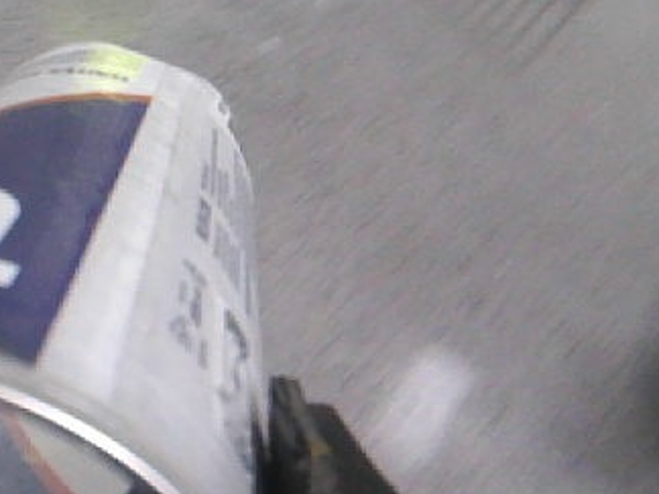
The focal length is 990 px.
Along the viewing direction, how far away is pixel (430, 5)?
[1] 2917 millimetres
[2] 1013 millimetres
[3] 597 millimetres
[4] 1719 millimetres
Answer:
[3] 597 millimetres
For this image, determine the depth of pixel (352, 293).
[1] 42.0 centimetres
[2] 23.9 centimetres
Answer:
[1] 42.0 centimetres
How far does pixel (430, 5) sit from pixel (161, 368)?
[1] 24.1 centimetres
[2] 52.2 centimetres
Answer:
[2] 52.2 centimetres
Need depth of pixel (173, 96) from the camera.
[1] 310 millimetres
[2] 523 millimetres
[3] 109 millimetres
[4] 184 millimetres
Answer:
[4] 184 millimetres
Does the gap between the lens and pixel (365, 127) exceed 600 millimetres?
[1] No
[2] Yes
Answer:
[1] No
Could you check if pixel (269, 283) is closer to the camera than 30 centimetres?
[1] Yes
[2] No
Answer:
[2] No
